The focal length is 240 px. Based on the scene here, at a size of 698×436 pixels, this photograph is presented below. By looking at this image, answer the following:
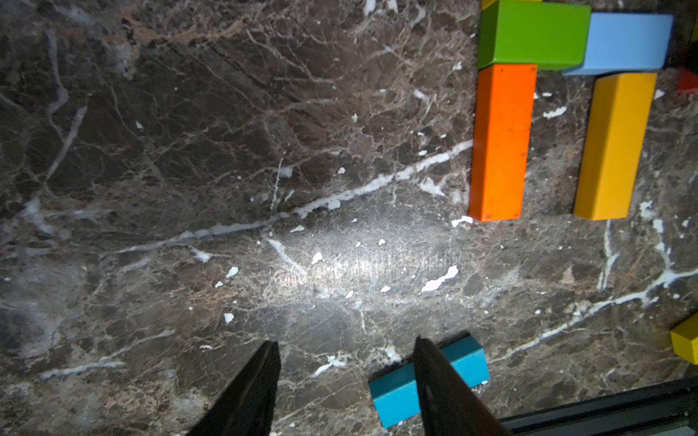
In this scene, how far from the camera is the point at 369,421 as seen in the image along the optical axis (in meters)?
0.198

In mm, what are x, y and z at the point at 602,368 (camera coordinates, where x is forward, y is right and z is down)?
(226, 240, 136)

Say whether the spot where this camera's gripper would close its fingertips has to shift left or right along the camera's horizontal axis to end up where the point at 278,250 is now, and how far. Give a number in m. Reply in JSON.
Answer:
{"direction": "left", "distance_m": 0.042}

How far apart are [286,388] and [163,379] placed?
0.082 meters

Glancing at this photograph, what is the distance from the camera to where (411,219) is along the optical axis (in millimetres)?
168

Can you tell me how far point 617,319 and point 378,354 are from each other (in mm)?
218

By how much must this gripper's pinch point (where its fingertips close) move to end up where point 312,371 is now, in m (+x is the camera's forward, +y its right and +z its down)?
(0.086, -0.023, 0.060)

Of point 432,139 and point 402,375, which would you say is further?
point 402,375

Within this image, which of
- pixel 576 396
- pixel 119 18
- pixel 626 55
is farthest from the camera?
pixel 576 396

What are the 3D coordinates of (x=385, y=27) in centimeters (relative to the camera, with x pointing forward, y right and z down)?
(14.2, 2.5, -10.0)

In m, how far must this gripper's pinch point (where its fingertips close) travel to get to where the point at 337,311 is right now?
0.080

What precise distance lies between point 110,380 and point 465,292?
250 millimetres

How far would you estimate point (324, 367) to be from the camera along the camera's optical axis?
0.181 metres

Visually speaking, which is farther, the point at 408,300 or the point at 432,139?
the point at 408,300

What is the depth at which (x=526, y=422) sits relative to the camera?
0.225 metres

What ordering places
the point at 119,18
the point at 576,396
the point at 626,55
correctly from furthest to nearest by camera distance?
1. the point at 576,396
2. the point at 626,55
3. the point at 119,18

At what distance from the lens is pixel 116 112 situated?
131mm

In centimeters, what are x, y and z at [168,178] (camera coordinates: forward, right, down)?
(14.1, -10.1, -1.8)

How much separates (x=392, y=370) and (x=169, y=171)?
0.202 m

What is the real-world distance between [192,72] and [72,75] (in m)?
0.058

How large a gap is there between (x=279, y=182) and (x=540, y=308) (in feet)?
0.746

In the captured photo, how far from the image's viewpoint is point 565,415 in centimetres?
23.1

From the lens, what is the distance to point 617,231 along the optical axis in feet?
0.646

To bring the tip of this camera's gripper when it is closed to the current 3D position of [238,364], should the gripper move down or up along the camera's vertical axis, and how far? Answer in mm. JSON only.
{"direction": "down", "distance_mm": 49}

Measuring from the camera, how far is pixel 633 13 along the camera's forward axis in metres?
0.146

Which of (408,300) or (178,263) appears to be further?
(408,300)

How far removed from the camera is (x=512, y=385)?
21.4 centimetres
